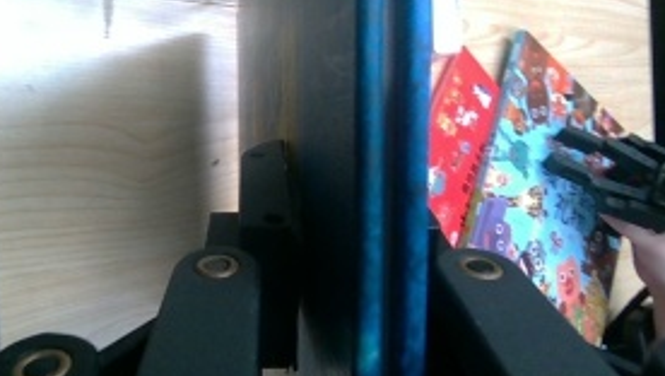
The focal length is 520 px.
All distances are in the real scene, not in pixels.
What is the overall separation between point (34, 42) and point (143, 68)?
6.5 cm

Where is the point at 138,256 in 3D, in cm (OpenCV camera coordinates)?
(-12.3, 4.4, 31.9)

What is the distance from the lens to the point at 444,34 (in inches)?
12.39

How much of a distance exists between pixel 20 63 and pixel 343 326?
0.941ft

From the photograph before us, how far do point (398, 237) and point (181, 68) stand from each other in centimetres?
30.6

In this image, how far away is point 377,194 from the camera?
0.206 feet

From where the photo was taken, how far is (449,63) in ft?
1.62

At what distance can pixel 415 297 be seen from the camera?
6.4 cm

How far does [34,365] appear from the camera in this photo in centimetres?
5.6

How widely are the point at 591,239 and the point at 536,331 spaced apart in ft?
2.03

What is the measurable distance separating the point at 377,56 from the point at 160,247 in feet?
0.97

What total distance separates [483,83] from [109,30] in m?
0.35

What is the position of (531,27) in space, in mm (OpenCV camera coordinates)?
(211, -173, 590)

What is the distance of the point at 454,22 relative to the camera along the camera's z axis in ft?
1.04

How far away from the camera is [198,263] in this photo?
0.07 metres

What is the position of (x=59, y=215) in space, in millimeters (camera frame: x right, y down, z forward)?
(-160, 16, 289)

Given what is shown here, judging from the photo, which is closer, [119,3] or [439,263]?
[439,263]

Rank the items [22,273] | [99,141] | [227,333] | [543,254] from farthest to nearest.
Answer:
[543,254] > [99,141] > [22,273] > [227,333]

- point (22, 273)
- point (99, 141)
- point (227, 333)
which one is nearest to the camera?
point (227, 333)

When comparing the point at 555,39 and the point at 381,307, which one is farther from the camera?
the point at 555,39

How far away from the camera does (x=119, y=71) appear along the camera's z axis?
310mm

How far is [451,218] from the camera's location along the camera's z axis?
0.49 metres

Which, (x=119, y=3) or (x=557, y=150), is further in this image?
(x=557, y=150)
